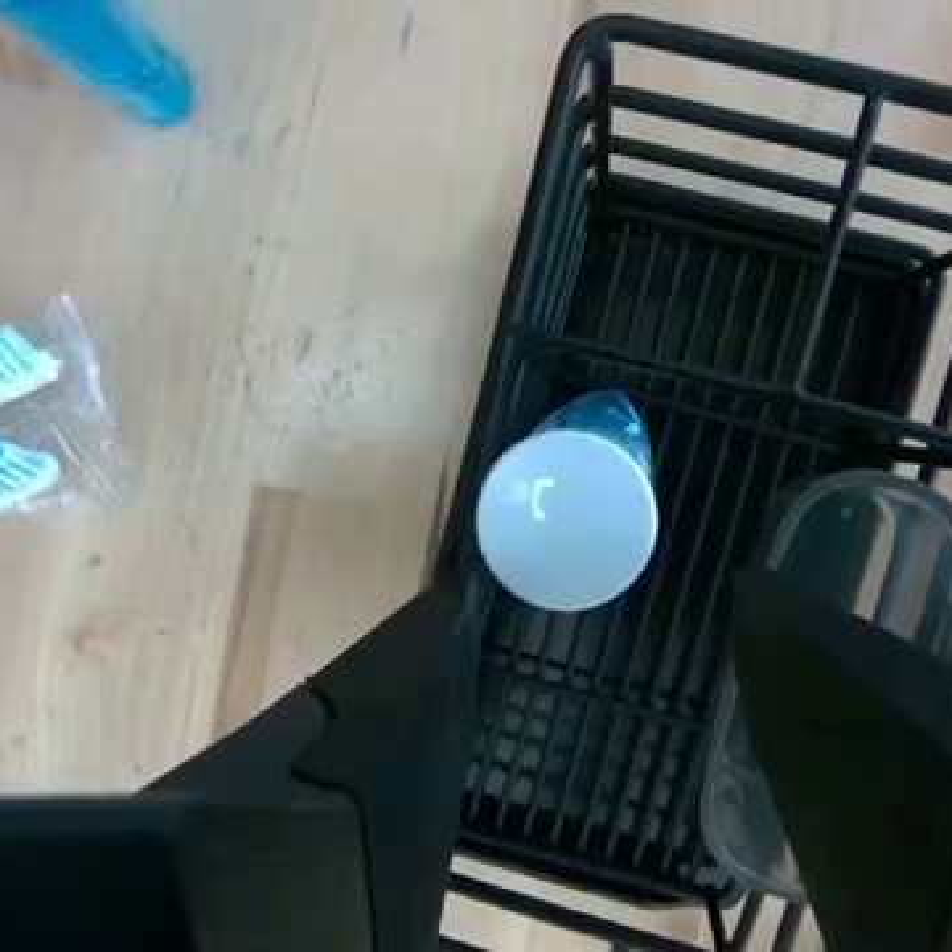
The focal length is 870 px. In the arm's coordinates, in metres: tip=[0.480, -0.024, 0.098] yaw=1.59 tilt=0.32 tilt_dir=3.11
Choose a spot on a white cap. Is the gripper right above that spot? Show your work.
White cap: pixel (564, 511)
Where the gripper would land: (577, 530)
Gap right in the image ≈ -0.008 m
Gap up in the image ≈ 0.013 m
Image right, in the arm's axes = (cos(yaw), sin(yaw)) = (cos(1.59), sin(1.59)) = (-0.019, 1.000)
Image up, in the arm's axes = (-sin(yaw), cos(yaw)) = (-1.000, -0.019)
Move = gap right × image right + gap up × image up = -0.008 × (-0.019, 1.000) + 0.013 × (-1.000, -0.019) = (-0.013, -0.008) m
New position = tip + move = (0.480, -0.024) + (-0.013, -0.008) = (0.467, -0.032) m
Length of the move = √((-0.013)² + (-0.008)²) = 0.015 m
Lined up (within 0.02 m)? 0.015 < 0.02, so yes
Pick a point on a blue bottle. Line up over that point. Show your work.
Blue bottle: pixel (88, 51)
Where the gripper would land: (577, 530)
Gap right in the image ≈ -0.093 m
Gap up in the image ≈ 0.095 m
Image right, in the arm's axes = (cos(yaw), sin(yaw)) = (cos(1.59), sin(1.59)) = (-0.019, 1.000)
Image up, in the arm's axes = (-sin(yaw), cos(yaw)) = (-1.000, -0.019)
Move = gap right × image right + gap up × image up = -0.093 × (-0.019, 1.000) + 0.095 × (-1.000, -0.019) = (-0.093, -0.095) m
New position = tip + move = (0.480, -0.024) + (-0.093, -0.095) = (0.387, -0.119) m
Length of the move = √((-0.093)² + (-0.095)²) = 0.133 m
Lined up to begin with (within 0.02 m)? 0.133 ≥ 0.02, so no
